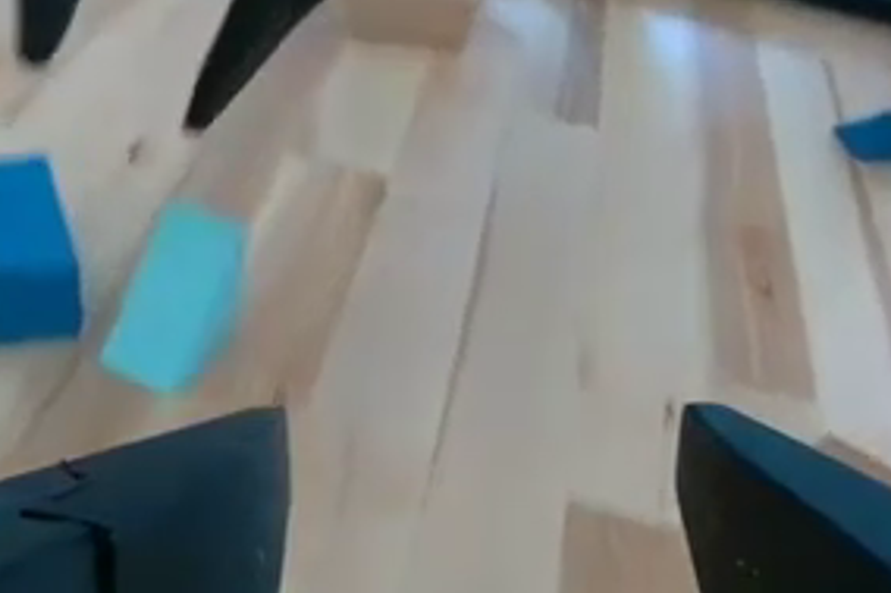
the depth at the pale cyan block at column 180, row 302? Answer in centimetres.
32.9cm
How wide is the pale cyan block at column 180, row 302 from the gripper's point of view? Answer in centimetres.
3.5cm
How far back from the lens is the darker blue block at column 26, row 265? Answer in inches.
12.4in
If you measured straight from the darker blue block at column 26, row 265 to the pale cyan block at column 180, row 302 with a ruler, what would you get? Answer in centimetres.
4.9cm
